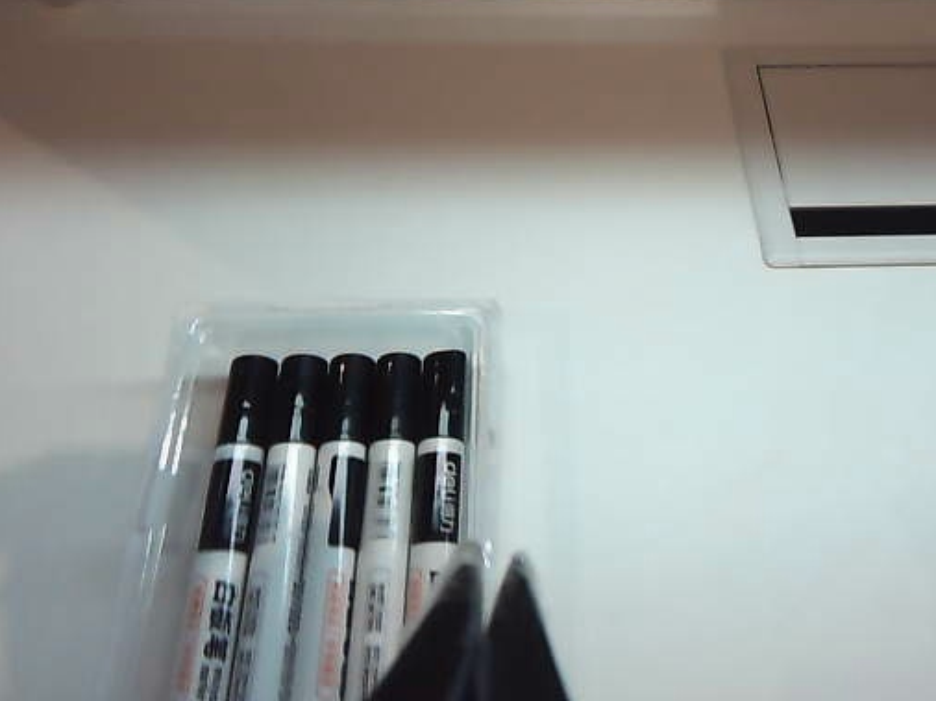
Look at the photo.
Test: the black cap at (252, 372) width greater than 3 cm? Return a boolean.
false
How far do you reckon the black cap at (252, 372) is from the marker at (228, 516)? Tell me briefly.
That's roughly 4.7 cm.
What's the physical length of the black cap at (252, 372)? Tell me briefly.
My estimate is 2.9 cm.
